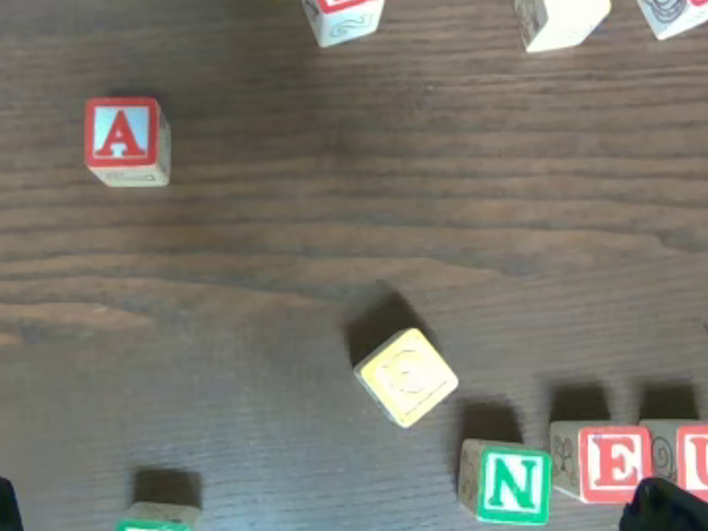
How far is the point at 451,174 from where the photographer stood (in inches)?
12.09

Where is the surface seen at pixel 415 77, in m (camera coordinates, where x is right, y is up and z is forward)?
(0.029, 0.090, 0.312)

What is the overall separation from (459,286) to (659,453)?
0.361ft

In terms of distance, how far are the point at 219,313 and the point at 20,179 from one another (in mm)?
110

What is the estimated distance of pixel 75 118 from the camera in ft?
0.958

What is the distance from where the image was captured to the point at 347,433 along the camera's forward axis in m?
0.284

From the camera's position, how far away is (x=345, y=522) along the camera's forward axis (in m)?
0.278

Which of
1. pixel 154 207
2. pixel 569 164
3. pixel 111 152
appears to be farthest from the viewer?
pixel 569 164

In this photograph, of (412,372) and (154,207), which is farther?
(154,207)

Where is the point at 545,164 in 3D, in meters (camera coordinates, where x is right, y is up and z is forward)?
(0.091, 0.048, 0.313)

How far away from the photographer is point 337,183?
301 millimetres

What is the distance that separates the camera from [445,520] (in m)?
0.283

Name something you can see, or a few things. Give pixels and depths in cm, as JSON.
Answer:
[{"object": "yellow cube", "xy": [406, 376], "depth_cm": 26.0}]

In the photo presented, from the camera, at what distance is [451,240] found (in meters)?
0.302

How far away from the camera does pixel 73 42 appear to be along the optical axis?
0.297m

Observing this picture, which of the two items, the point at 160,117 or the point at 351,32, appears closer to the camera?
the point at 160,117

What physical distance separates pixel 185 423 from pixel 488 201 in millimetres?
173
